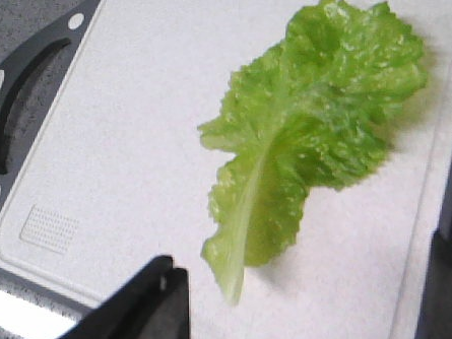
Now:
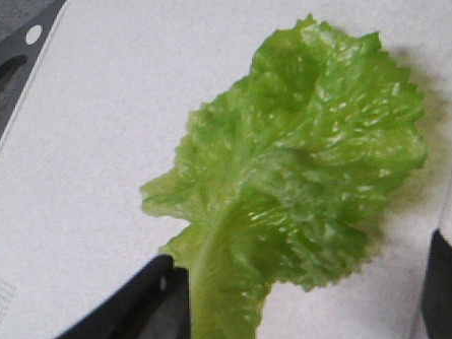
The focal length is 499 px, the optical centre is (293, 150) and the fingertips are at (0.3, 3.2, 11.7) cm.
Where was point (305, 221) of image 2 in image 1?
[341, 129]
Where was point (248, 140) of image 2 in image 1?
[287, 85]
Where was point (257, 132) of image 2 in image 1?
[293, 79]
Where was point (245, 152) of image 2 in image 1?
[284, 95]
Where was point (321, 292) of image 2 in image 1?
[349, 191]
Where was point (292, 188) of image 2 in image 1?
[330, 108]
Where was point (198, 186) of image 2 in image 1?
[246, 122]
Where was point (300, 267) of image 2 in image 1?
[331, 175]
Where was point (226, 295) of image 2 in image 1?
[275, 198]
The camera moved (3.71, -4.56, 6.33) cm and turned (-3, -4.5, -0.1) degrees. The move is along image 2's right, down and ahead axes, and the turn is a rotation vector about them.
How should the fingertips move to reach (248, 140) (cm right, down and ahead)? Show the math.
Match in image 1: (287, 85)
Lens distortion: small
With the camera's turn undone = (287, 85) rotated by (3, 4.5, 0.1) degrees = (327, 58)
Shift in y = 58 - 140 = -82 px
Pixels from centre = 58 - 150 = -92 px
Depth = (focal length * move down - pixels from centre * move ahead) / shift = (499 * (-4.56) - (-92) * 6.33) / (-82) = (-2275.44 - (-582.36)) / (-82) = -1693.08 / (-82) = 20.6 cm
Right of the camera = (x - centre x) * depth / focal length = (248 - 293) * 20.6 / 499 = -1.9 cm
Down from the camera = (y - centre y) * depth / focal length = (140 - 150) * 20.6 / 499 = -0.4 cm
From the fingertips = (right, down, depth) - fingertips = (-1.9, -0.4, 20.6) - (0.3, 3.2, 11.7) = (-2.2, -3.6, 8.9) cm
If I closed now, would that point be between the fingertips? no
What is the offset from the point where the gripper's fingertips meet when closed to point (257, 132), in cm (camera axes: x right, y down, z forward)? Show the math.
Match in image 1: (293, 79)
Lens distortion: small
With the camera's turn undone = (293, 79) rotated by (3, 4.5, 0.1) degrees = (333, 52)
Shift in y = 52 - 132 = -80 px
Pixels from centre = 52 - 150 = -98 px
Depth = (focal length * move down - pixels from centre * move ahead) / shift = (499 * (-4.56) - (-98) * 6.33) / (-80) = (-2275.44 - (-620.34)) / (-80) = -1655.1 / (-80) = 20.7 cm
Right of the camera = (x - centre x) * depth / focal length = (257 - 293) * 20.7 / 499 = -1.5 cm
Down from the camera = (y - centre y) * depth / focal length = (132 - 150) * 20.7 / 499 = -0.7 cm
From the fingertips = (right, down, depth) - fingertips = (-1.5, -0.7, 20.7) - (0.3, 3.2, 11.7) = (-1.8, -3.9, 9.0) cm
If I closed now, would that point be between the fingertips? no
